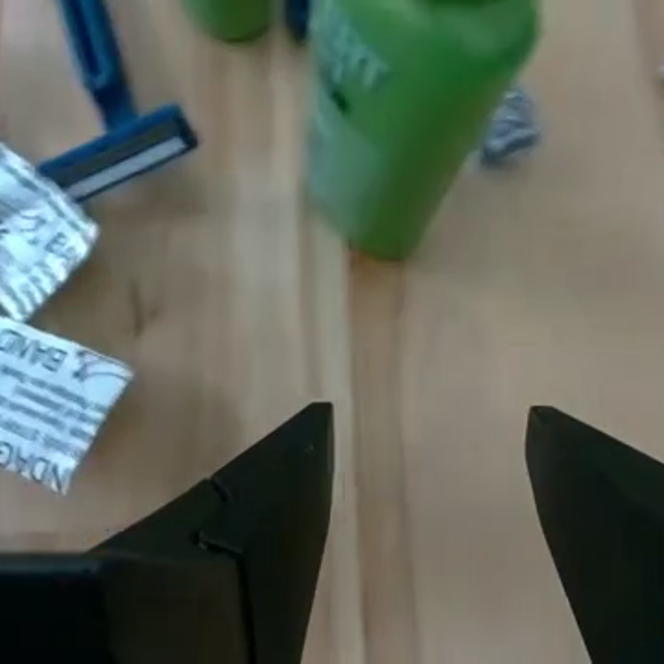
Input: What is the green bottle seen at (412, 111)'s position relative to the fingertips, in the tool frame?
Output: left 0.5 cm, up 5.7 cm, forward 0.7 cm
